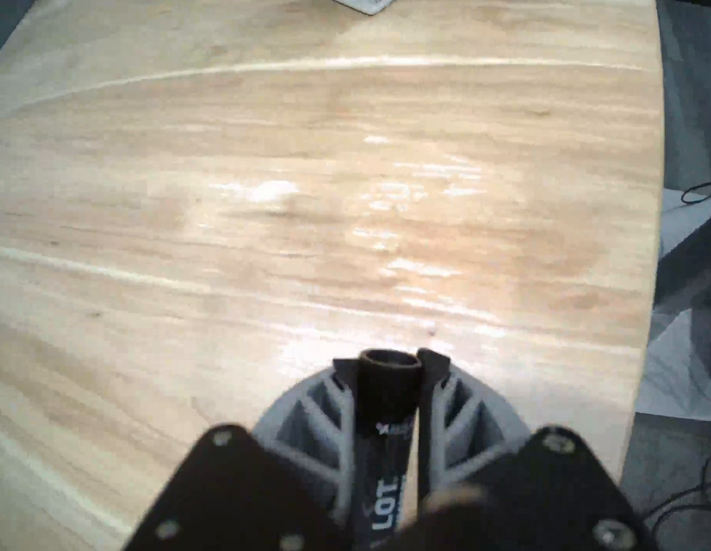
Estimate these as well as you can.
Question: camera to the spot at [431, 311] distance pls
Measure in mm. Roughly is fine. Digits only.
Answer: 208

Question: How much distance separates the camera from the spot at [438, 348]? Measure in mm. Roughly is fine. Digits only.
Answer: 201

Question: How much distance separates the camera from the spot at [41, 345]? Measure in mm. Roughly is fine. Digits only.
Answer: 286

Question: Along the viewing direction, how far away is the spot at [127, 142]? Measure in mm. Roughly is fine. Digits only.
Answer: 330

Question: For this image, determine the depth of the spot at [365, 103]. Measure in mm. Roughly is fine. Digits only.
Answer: 267

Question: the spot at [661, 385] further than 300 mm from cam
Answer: Yes.

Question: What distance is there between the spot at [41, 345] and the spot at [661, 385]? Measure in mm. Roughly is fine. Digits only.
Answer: 997

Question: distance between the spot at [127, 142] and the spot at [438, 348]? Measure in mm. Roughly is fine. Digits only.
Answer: 326

